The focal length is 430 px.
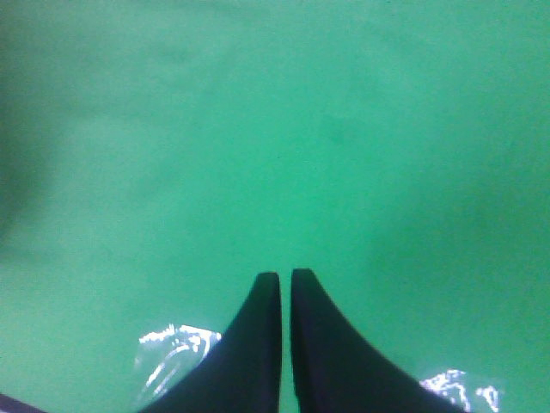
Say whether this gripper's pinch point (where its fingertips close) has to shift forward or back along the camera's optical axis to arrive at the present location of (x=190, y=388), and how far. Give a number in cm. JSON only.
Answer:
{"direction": "back", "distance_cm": 5.6}

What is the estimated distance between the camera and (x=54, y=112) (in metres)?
0.263

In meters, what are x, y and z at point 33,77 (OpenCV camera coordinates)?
(-0.149, -0.070, 0.267)

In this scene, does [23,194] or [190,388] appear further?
[23,194]

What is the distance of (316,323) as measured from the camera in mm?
88

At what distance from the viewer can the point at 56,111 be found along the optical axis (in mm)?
262

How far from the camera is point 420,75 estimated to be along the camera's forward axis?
23.1 cm

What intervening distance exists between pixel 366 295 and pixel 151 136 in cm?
15.0

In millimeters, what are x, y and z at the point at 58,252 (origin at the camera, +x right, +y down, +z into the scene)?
(-130, 37, 260)

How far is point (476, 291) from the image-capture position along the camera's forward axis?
0.732 ft

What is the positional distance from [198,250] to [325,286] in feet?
0.242

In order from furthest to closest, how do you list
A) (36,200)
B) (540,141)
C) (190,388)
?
(36,200)
(540,141)
(190,388)

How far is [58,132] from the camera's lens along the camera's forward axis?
0.857 feet

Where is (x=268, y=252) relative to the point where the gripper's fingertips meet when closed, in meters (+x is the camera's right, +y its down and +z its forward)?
(-0.004, 0.003, 0.118)

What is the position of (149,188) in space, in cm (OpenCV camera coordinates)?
(-7.2, -0.2, 24.8)

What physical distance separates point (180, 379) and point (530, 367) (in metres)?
0.218

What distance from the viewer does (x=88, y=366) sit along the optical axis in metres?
0.254

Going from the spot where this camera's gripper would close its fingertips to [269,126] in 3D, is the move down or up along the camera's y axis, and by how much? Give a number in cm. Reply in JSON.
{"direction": "up", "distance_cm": 6.8}

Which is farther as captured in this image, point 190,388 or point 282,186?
point 282,186

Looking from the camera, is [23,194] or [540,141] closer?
[540,141]

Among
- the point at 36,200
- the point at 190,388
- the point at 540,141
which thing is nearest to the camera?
the point at 190,388

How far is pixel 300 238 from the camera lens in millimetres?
236

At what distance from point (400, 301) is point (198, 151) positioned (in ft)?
0.453

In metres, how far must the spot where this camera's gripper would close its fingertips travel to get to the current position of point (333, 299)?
0.119

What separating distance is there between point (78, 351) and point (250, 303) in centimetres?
20.5

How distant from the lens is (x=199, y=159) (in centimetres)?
24.5

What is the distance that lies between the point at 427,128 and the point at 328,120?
0.052 m
